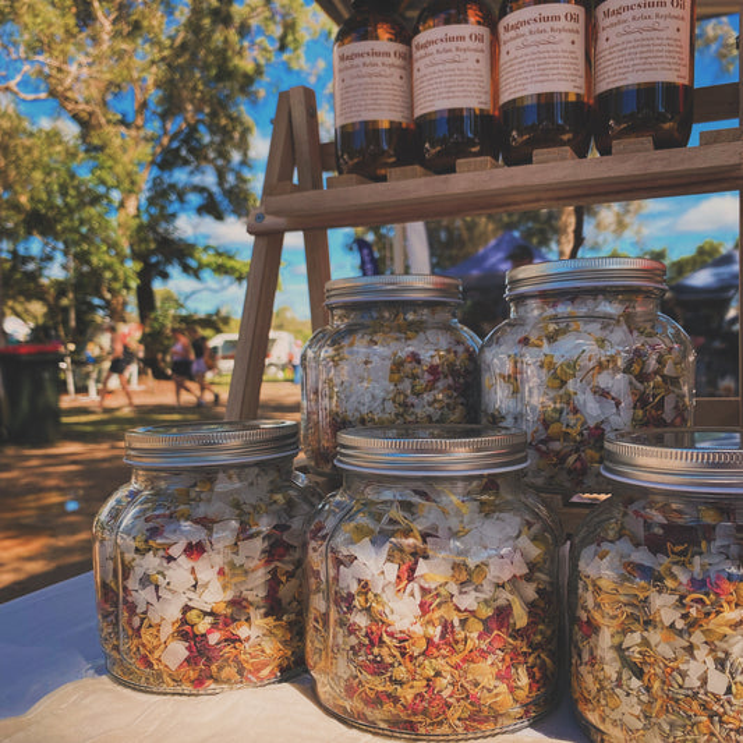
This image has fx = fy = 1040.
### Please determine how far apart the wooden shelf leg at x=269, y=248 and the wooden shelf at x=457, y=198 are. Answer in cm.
20.0 centimetres

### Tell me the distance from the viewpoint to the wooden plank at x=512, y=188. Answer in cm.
73.0 centimetres

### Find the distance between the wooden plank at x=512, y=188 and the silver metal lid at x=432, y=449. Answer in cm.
21.1 centimetres

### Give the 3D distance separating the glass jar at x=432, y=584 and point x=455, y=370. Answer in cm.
20.1 centimetres

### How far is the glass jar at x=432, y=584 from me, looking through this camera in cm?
61.9 centimetres

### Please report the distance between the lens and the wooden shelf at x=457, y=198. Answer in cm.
77.4 centimetres

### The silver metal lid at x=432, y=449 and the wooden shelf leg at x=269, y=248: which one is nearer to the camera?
the silver metal lid

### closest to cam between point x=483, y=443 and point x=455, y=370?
point x=483, y=443

